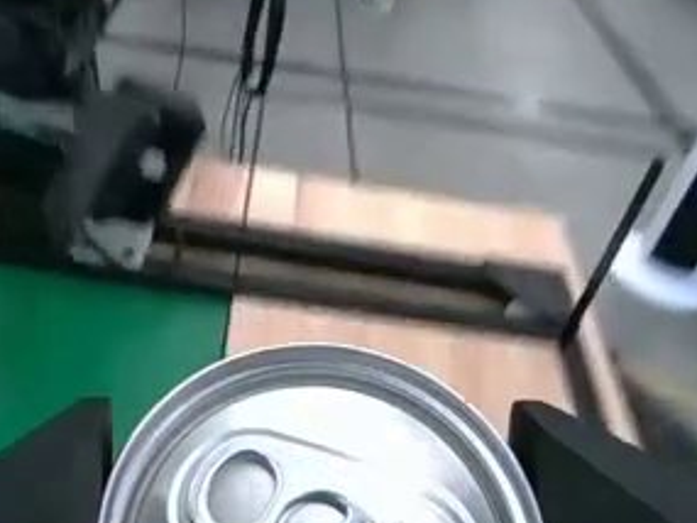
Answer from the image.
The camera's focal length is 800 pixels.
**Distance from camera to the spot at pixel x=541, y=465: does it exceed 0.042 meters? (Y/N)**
Y.

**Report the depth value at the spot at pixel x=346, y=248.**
0.60 meters.

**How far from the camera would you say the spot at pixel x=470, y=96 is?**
3.20 meters.

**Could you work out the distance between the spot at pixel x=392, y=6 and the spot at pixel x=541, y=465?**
3.91 meters.

